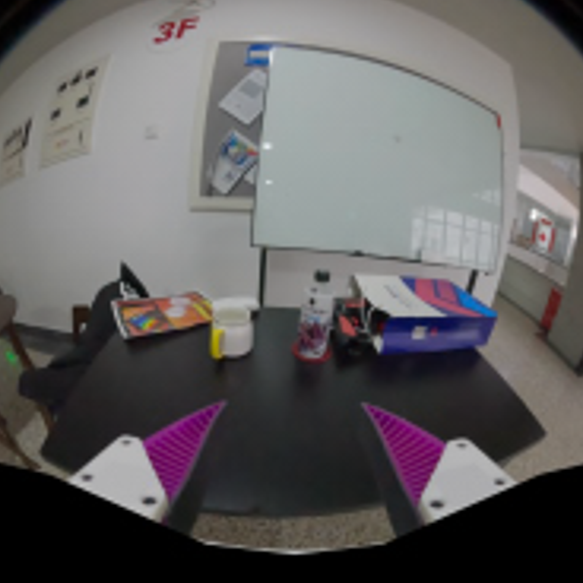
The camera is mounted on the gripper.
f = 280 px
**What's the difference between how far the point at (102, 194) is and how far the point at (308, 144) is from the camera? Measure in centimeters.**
33.7 cm.

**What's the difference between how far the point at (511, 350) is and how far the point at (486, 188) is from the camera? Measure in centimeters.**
120.3 cm.

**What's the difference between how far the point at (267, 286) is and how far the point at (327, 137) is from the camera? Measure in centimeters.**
61.5 cm.

